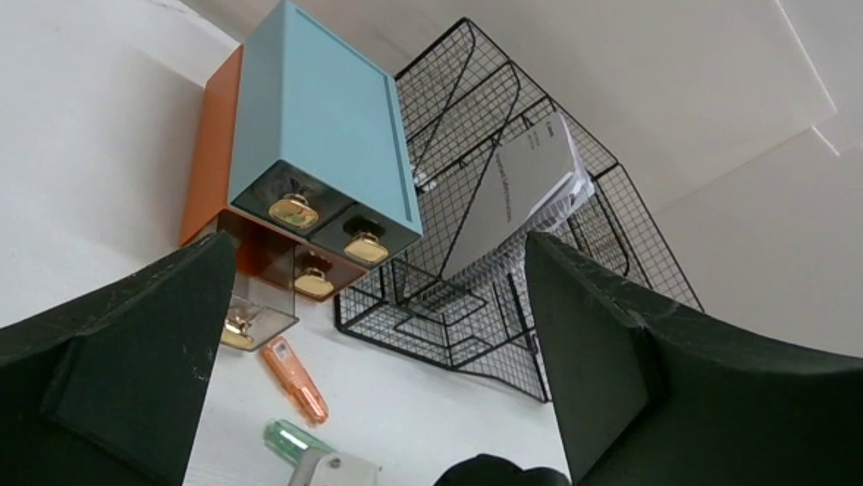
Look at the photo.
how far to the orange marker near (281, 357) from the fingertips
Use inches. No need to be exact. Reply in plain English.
Straight-line range from the fingertips to the orange marker near (281, 357): 15 inches.

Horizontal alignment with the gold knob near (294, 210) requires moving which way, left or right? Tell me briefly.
The gold knob near (294, 210) lies to the gripper's left.

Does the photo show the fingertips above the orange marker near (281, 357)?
Yes.

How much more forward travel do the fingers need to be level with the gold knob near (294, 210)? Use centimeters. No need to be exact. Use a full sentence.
The forward offset of the gold knob near (294, 210) from the gripper's fingertips along the gripper's axis is 19 centimeters.

